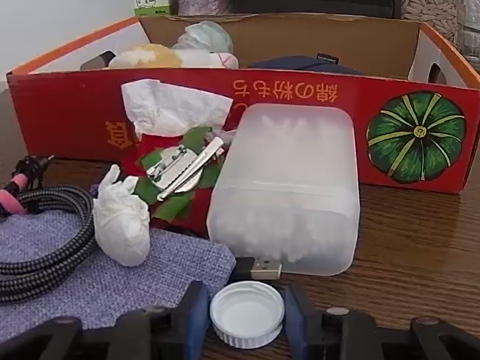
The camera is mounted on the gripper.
(1) If the camera swivels sideways, in which direction, right or left, is the box at (x=418, y=89) lost before it is ever centred?
Solution: left
(2) Which image direction, right or left, takes a centred tool toward the box at (x=418, y=89)?
Solution: right
